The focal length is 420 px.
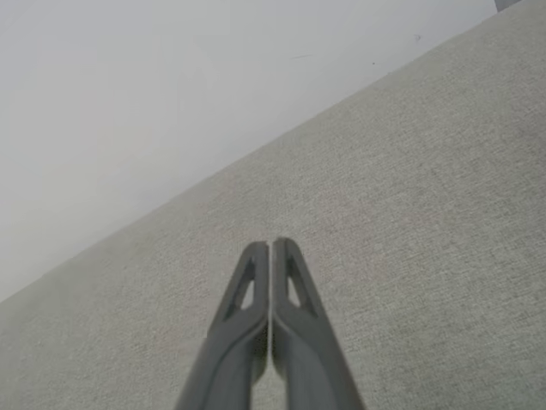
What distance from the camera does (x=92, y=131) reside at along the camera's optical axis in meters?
0.563

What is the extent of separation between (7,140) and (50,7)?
0.613 feet

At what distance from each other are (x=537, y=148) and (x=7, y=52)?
560mm

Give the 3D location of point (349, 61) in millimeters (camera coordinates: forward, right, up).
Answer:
(569, 104, 195)

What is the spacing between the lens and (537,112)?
0.264 metres

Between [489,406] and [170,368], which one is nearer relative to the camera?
[489,406]

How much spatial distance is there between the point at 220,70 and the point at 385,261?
39.3 cm

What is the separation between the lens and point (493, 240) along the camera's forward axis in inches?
8.69

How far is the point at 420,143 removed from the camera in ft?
0.994

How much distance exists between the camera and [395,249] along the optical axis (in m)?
0.250

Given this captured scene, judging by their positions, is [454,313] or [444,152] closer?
[454,313]

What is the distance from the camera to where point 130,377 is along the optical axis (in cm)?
30.4

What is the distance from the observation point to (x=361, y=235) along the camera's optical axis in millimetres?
271

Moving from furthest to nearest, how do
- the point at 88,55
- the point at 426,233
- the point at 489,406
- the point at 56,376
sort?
the point at 88,55
the point at 56,376
the point at 426,233
the point at 489,406

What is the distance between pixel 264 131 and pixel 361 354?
0.426m

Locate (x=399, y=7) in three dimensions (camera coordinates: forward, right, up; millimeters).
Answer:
(540, 165, 257)

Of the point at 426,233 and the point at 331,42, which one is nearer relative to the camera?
the point at 426,233

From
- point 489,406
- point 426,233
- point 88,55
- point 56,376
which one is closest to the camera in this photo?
point 489,406

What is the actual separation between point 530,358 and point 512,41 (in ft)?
0.882

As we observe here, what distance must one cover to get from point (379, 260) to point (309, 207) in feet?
0.275

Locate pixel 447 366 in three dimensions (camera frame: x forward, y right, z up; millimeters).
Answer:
(194, 77, -71)

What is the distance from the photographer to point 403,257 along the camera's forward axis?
0.243 meters

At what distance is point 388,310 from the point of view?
0.741ft
